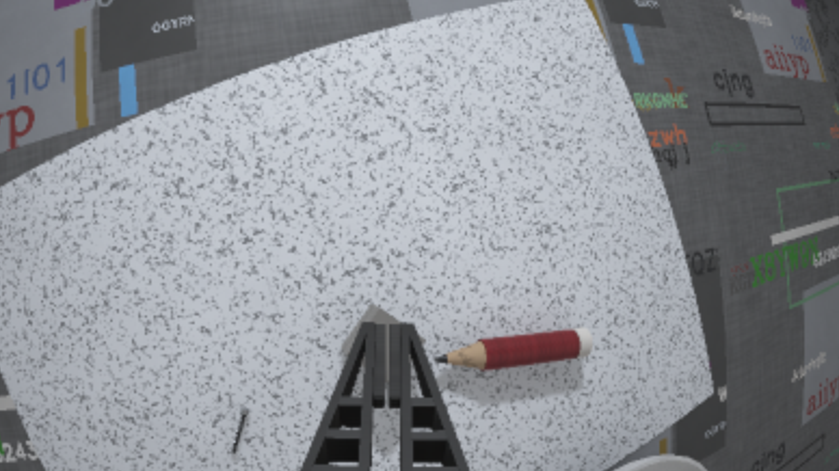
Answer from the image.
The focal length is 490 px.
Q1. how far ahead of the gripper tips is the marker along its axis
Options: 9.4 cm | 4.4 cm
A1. 9.4 cm

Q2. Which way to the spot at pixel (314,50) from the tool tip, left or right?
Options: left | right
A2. left

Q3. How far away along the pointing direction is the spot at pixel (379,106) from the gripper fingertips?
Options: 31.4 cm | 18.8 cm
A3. 18.8 cm

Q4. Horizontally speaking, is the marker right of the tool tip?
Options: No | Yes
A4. Yes

